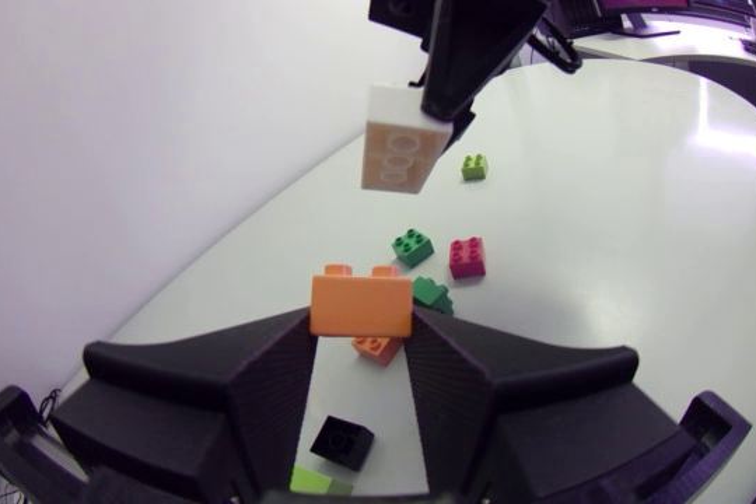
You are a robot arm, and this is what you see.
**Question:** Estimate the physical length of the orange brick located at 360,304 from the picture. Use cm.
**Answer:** 3.4 cm.

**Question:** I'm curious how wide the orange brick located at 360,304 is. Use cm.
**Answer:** 1.9 cm.

